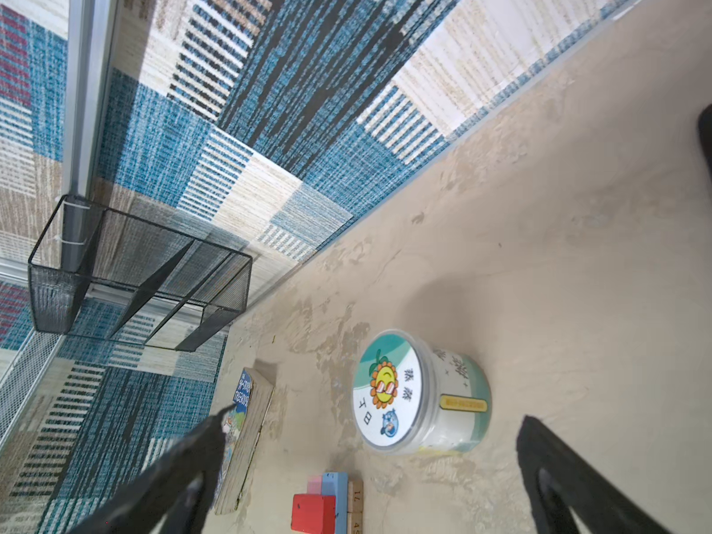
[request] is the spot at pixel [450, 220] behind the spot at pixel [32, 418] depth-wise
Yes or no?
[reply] no
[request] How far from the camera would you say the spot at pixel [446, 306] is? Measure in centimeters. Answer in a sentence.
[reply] The spot at pixel [446, 306] sits about 31.7 centimetres away.
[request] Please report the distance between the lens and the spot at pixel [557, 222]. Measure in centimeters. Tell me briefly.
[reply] Somewhere near 25.3 centimetres.
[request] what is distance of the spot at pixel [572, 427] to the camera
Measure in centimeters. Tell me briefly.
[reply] Depth: 20.0 centimetres.
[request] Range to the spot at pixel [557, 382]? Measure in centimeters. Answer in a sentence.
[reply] The spot at pixel [557, 382] sits about 21.5 centimetres away.
